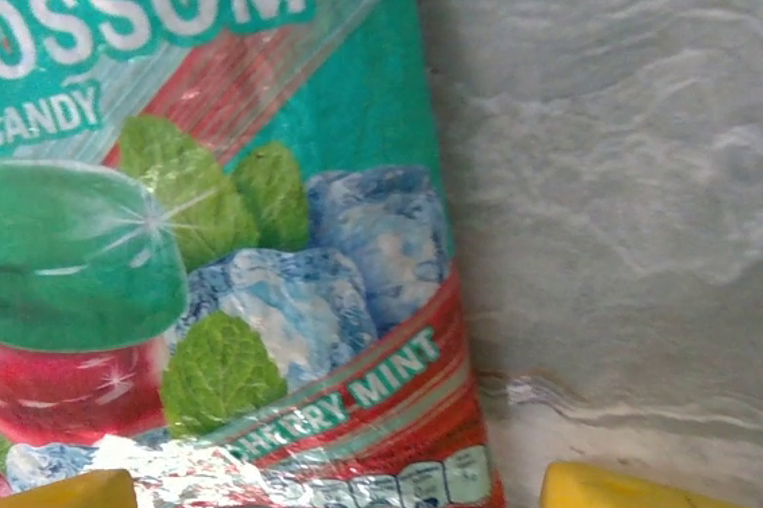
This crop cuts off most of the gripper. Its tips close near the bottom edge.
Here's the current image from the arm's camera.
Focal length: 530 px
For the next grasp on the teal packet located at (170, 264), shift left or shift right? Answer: Left
